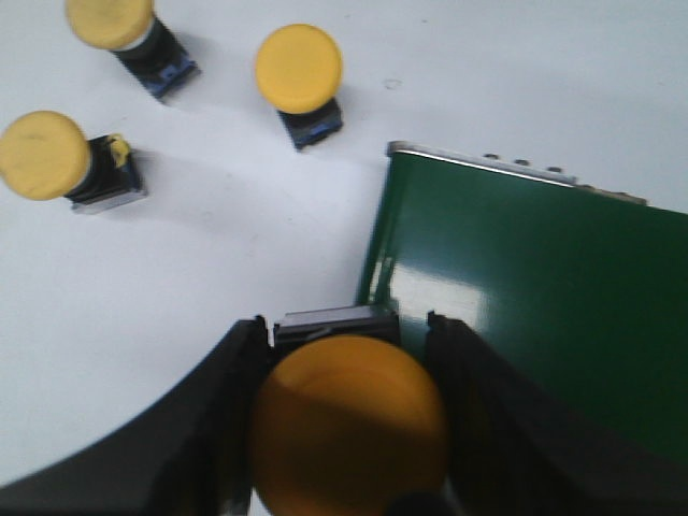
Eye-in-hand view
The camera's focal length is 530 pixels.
| width of the yellow button at x=299, y=58 | 37mm |
